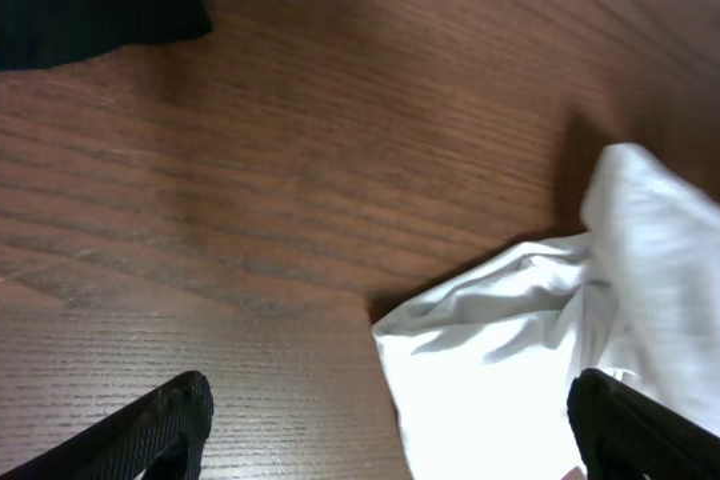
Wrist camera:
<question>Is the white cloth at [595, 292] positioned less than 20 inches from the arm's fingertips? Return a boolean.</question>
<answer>True</answer>
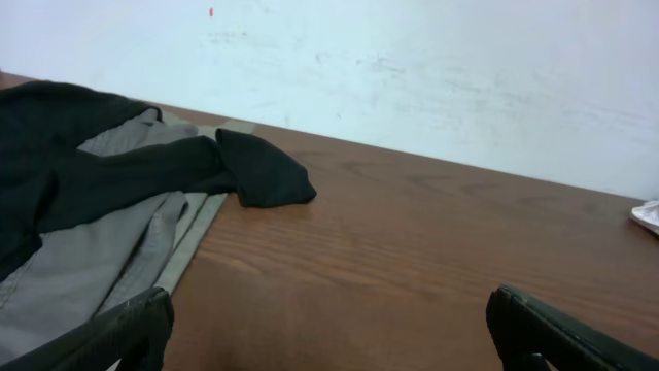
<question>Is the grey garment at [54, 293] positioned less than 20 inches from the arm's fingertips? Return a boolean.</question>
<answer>True</answer>
